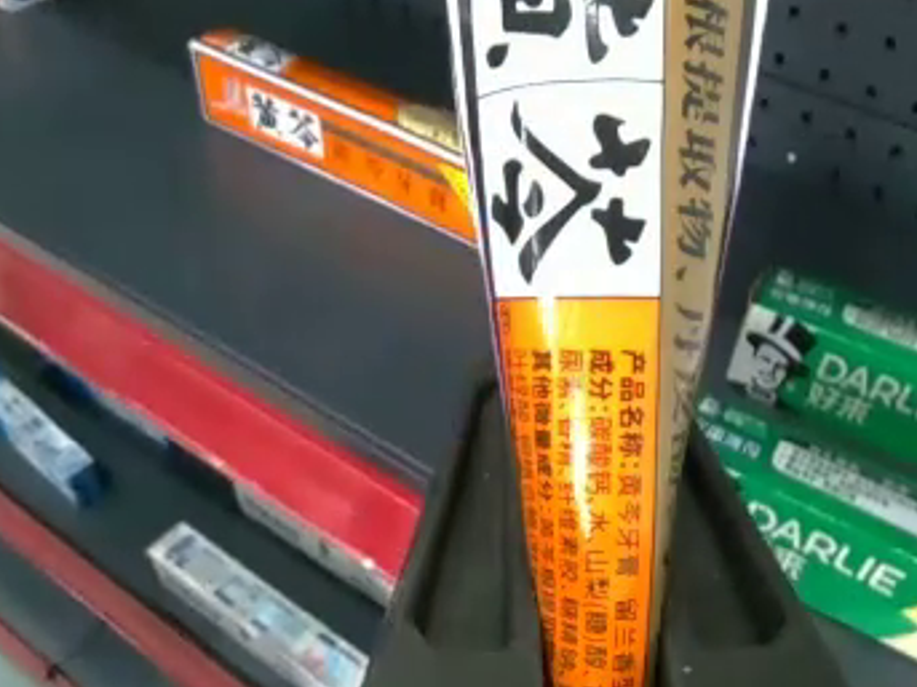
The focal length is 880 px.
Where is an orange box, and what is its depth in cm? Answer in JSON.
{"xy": [340, 126], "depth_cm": 43.1}
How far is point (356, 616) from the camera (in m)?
0.705
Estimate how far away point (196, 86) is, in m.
0.514
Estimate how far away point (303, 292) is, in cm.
39.5
